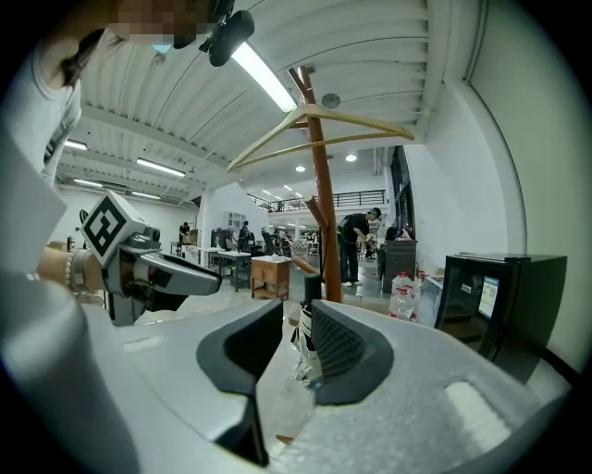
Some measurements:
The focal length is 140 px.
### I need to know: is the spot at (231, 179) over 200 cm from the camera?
yep

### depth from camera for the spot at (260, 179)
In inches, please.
181.0 in

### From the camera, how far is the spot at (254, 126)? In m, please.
1.859 m

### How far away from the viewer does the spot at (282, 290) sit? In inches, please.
88.6 in

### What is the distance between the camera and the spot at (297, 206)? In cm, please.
493.2 cm

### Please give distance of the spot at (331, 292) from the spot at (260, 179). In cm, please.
493.5 cm

